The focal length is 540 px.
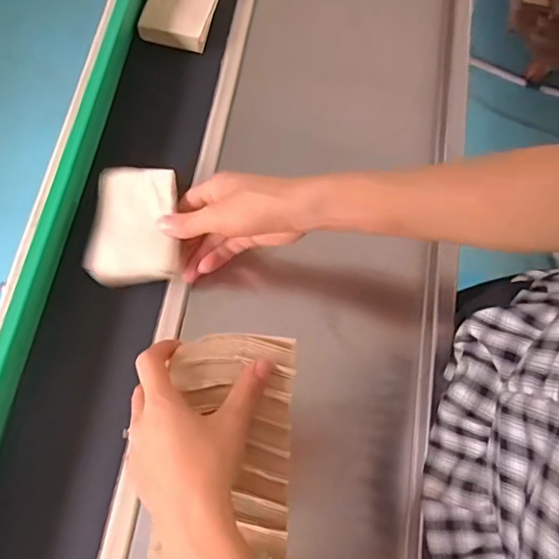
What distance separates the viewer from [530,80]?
176.6 cm

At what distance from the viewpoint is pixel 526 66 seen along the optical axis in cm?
179.1

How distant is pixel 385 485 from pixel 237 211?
324 mm

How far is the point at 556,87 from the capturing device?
5.628ft

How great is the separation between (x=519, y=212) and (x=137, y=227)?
0.307 m

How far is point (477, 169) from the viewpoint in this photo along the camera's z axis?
0.395 m

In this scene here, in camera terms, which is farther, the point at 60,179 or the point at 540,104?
the point at 540,104

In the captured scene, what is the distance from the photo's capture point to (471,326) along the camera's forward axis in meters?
0.434

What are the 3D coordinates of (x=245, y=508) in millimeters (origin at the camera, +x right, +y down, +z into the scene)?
(-26, 165, 407)

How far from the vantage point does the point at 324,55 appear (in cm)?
91.3

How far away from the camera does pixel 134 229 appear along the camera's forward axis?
1.556ft

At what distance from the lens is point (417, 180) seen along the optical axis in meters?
0.407

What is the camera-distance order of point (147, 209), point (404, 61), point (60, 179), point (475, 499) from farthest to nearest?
point (404, 61), point (60, 179), point (147, 209), point (475, 499)

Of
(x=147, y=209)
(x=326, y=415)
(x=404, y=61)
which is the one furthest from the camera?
(x=404, y=61)

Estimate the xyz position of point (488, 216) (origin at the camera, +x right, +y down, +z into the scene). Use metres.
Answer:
(0.150, -0.047, 0.408)

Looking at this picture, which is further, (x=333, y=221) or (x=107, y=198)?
(x=107, y=198)

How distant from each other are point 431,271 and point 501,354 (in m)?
0.152

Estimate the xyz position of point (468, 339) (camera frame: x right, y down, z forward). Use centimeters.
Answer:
(14.5, 4.5, 44.0)

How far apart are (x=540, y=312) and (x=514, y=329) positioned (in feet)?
0.074

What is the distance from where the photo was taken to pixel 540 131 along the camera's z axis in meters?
1.684

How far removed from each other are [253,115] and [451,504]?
0.780 meters

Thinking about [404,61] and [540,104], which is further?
[540,104]

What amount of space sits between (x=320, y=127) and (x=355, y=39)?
0.194 meters
